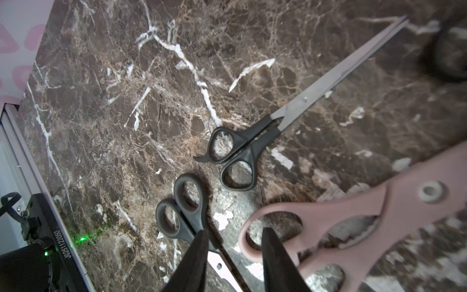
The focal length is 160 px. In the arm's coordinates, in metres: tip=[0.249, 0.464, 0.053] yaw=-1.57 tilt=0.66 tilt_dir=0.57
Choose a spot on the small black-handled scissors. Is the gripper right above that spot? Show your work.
Small black-handled scissors: at (192, 216)
Spot straight below the gripper: (250, 219)
Error right in the picture ≈ -0.049 m
Error up in the picture ≈ -0.001 m
Picture right, in the arm's axes = (cos(yaw), sin(yaw)) = (cos(-1.57), sin(-1.57)) = (0.001, -1.000)
Picture up, in the arm's axes = (-sin(yaw), cos(yaw)) = (1.000, 0.001)
Move = error right * picture right + error up * picture up = -0.049 * (0.001, -1.000) + (-0.001) * (1.000, 0.001) = (-0.001, 0.049) m
Goal = tip + move = (0.249, 0.464) + (-0.001, 0.049) = (0.248, 0.513) m
Length of the move = sqrt((-0.001)^2 + 0.049^2) = 0.049 m
Lined up (within 0.02 m)? 0.049 >= 0.02, so no
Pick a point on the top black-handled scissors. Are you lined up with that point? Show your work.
Top black-handled scissors: at (247, 149)
Spot straight below the gripper: (250, 219)
Error right in the picture ≈ 0.001 m
Error up in the picture ≈ 0.051 m
Picture right, in the arm's axes = (cos(yaw), sin(yaw)) = (cos(-1.57), sin(-1.57)) = (0.001, -1.000)
Picture up, in the arm's axes = (-sin(yaw), cos(yaw)) = (1.000, 0.001)
Move = error right * picture right + error up * picture up = 0.001 * (0.001, -1.000) + 0.051 * (1.000, 0.001) = (0.051, -0.001) m
Goal = tip + move = (0.249, 0.464) + (0.051, -0.001) = (0.300, 0.463) m
Length of the move = sqrt(0.051^2 + (-0.001)^2) = 0.051 m
Lined up (within 0.02 m)? 0.051 >= 0.02, so no
